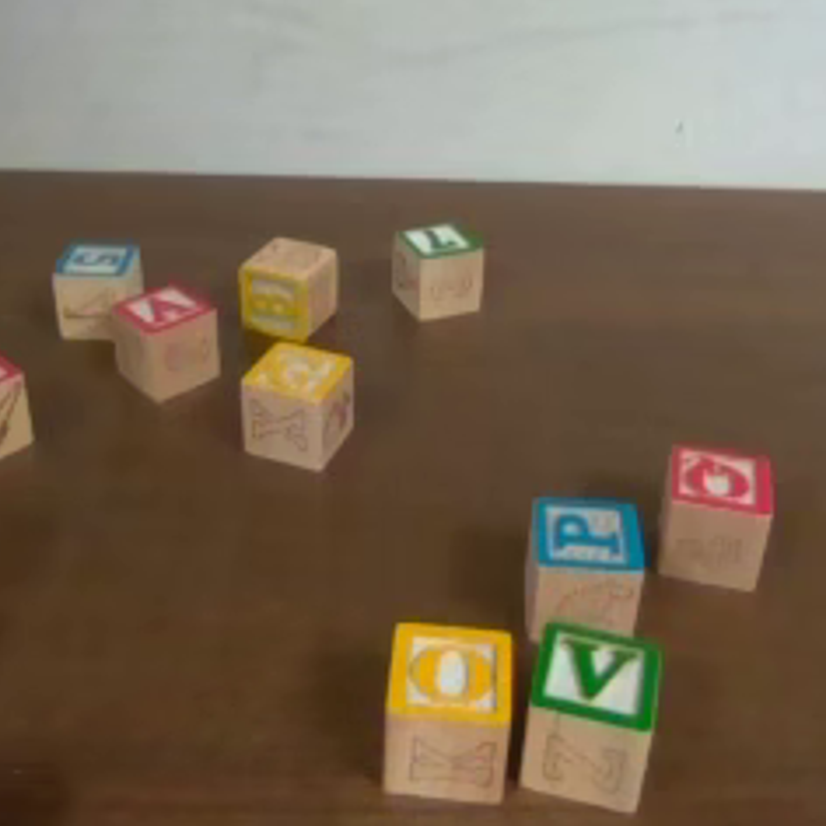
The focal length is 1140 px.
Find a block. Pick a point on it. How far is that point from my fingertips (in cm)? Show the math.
Where the fingertips would meet: at (353, 733), depth ~ 9.5 cm
Block: at (453, 659), depth ~ 28.4 cm
Forward = object depth - fingertip depth = 28.4 - 9.5 = 18.9 cm
Right of the fingertips ~ 2.3 cm
Down from the fingertips ~ 4.8 cm
Distance = sqrt(forward**2 + right**2 + down**2) = sqrt(18.9**2 + 2.3**2 + 4.8**2) = 19.6 cm
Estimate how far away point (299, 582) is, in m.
0.35
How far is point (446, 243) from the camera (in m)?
0.49
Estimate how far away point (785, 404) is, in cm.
43.8
